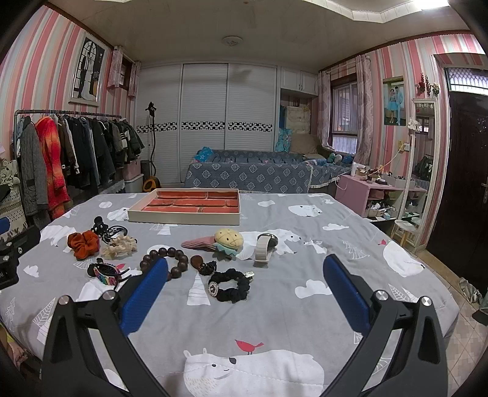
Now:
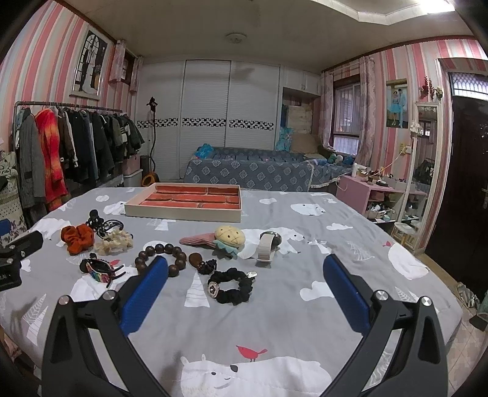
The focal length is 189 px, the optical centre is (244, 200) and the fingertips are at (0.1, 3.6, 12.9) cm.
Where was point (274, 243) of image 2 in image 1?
[271, 244]
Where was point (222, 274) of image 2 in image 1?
[222, 274]
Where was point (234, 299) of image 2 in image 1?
[232, 297]
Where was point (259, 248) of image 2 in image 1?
[256, 249]
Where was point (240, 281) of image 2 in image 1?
[238, 281]
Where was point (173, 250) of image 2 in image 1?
[175, 253]
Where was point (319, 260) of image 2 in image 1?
[315, 259]
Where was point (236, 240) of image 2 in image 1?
[234, 242]
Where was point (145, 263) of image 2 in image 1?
[149, 265]
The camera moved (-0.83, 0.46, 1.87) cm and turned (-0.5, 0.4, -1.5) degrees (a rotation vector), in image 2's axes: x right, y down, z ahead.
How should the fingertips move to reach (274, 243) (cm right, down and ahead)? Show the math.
Same point in image 1: (271, 244)
Lens distortion: small
With the camera's turn undone = (271, 244) rotated by (0.5, -0.4, 1.5) degrees = (268, 243)
Shift in x = 268 − 274 = -6 px, too small to triangulate
Depth by eye ≈ 35.9 cm
Right of the camera ≈ 5.9 cm
Down from the camera ≈ 8.4 cm
Offset = (right, down, depth) − fingertips = (5.9, 8.4, 35.9) − (0.1, 3.6, 12.9) = (5.8, 4.8, 23.0) cm
Between the fingers? no
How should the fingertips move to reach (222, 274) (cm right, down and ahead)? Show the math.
Same point in image 1: (222, 274)
Lens distortion: small
With the camera's turn undone = (222, 274) rotated by (0.5, -0.4, 1.5) degrees = (219, 272)
Shift in x = 219 − 222 = -3 px, too small to triangulate
Depth by eye ≈ 27.5 cm
Right of the camera ≈ -3.3 cm
Down from the camera ≈ 11.4 cm
Offset = (right, down, depth) − fingertips = (-3.3, 11.4, 27.5) − (0.1, 3.6, 12.9) = (-3.4, 7.8, 14.6) cm
Between the fingers? no
